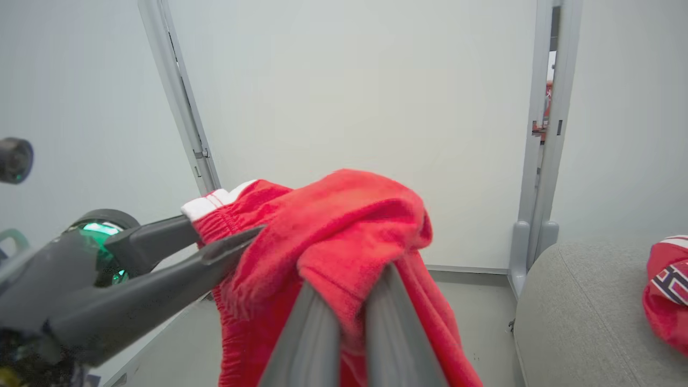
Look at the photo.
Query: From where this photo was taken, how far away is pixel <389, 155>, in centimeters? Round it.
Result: About 74 centimeters.
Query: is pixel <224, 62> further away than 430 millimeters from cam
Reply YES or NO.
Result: YES.
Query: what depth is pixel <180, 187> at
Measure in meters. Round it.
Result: About 0.77 meters.
